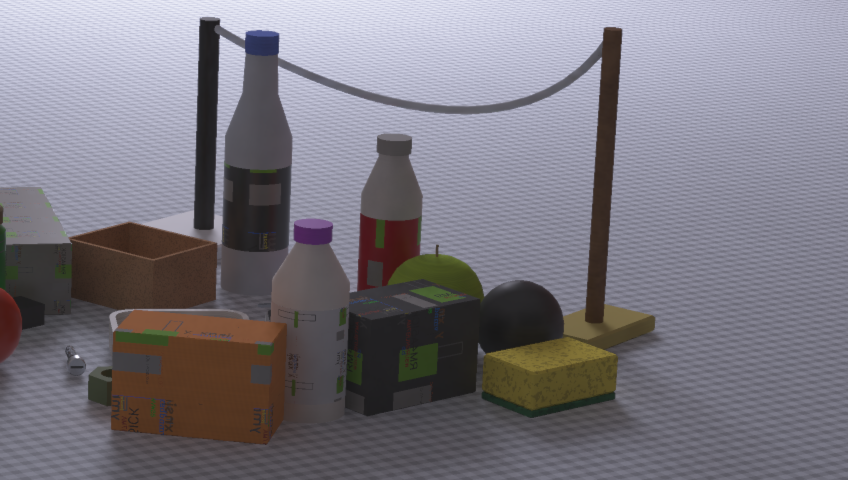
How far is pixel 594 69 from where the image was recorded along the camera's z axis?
366.1 centimetres

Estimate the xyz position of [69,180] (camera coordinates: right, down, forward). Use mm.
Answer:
(-361, -61, 2966)

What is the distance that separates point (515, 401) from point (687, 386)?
0.170 m

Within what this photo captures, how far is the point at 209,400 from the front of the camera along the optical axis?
218.9 centimetres

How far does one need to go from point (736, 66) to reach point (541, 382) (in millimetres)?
1513

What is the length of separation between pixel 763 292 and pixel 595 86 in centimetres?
91.7

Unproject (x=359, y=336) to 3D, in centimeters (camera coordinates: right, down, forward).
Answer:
(-5.0, 7.5, 226.2)

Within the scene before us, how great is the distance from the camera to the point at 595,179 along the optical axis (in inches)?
97.20

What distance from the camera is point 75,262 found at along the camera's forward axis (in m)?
2.541

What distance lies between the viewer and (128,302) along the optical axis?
251.2 centimetres

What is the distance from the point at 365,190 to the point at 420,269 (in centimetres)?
9.9

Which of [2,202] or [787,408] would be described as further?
[2,202]

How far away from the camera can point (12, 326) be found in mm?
2319

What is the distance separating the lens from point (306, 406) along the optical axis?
2.242 meters

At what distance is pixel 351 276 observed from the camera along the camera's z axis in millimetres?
2662

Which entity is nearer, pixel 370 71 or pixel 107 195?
pixel 107 195

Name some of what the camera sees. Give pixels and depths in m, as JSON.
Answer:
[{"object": "bin", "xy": [142, 268], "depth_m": 2.495}]
